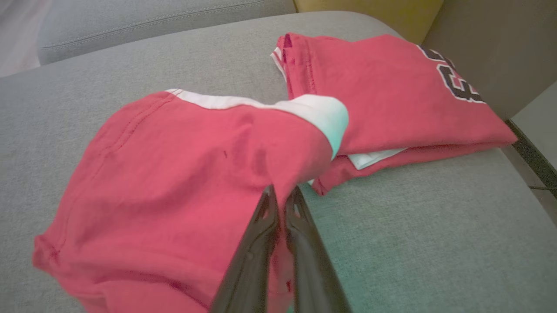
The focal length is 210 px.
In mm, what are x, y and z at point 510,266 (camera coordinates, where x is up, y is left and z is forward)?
(-71, -178, 154)

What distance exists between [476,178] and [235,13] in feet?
1.569

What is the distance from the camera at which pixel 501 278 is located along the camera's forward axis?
151 mm

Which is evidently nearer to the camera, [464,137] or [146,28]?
[464,137]

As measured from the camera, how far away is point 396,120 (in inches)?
7.03

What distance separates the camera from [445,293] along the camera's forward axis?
0.147 metres

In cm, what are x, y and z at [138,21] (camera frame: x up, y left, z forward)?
(29.2, 26.8, 39.4)

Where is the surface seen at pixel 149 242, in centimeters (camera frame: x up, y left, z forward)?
(-4.1, 7.7, 12.6)

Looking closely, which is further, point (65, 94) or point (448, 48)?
point (448, 48)

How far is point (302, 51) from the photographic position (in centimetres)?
20.1

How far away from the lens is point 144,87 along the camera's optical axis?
23.1cm

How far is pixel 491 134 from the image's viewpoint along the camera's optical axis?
18.8 centimetres

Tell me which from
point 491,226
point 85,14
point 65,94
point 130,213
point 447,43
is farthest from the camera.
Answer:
point 447,43

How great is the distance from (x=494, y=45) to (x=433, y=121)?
43.2 centimetres

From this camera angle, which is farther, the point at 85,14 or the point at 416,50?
the point at 85,14

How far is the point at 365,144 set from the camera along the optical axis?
0.555 feet

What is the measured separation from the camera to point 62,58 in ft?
1.286

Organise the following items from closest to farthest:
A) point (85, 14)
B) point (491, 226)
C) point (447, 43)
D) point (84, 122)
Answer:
point (491, 226) < point (84, 122) < point (85, 14) < point (447, 43)

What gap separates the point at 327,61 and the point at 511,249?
0.223 metres

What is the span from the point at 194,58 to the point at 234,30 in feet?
0.283

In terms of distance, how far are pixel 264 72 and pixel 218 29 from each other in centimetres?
13.6

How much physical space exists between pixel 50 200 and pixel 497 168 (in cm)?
39.7

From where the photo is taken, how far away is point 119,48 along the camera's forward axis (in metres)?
0.289
